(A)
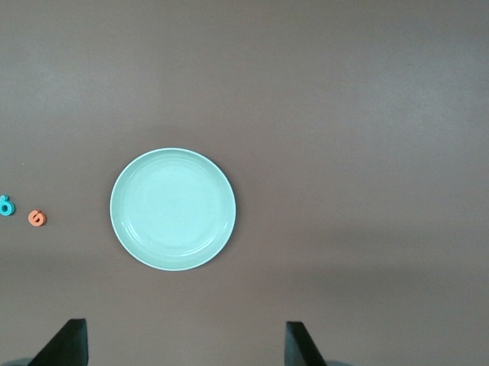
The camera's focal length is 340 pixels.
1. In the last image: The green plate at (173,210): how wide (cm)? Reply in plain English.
That'd be about 20.0 centimetres.
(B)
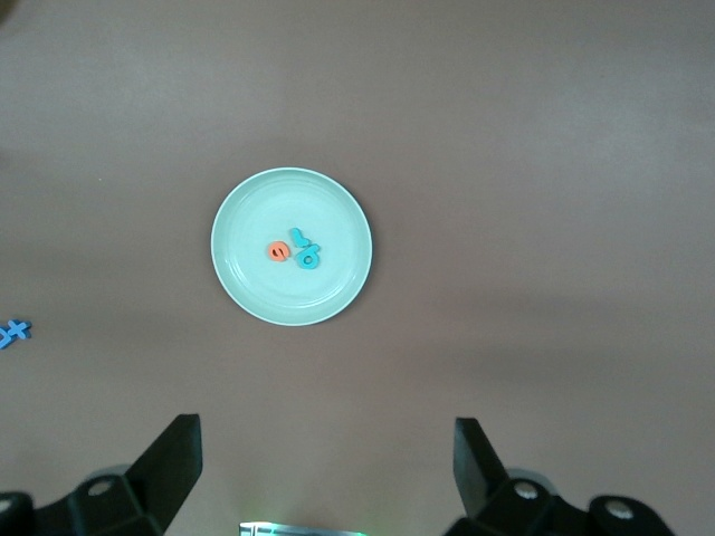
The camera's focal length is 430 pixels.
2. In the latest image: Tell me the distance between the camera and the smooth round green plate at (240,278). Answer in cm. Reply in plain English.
The smooth round green plate at (240,278) sits about 55.5 centimetres away.
